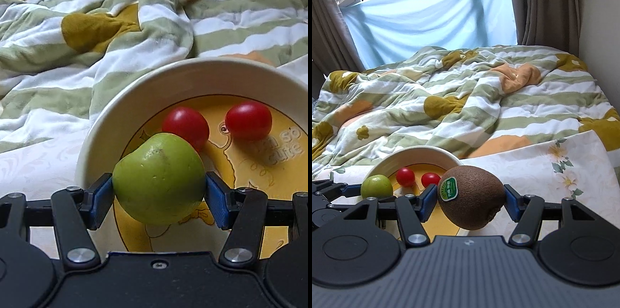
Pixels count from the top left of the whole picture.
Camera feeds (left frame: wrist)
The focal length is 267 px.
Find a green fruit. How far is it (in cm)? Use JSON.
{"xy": [158, 178], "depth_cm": 12.3}
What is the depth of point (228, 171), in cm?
18.3
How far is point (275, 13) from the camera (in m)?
0.589
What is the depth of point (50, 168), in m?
0.196
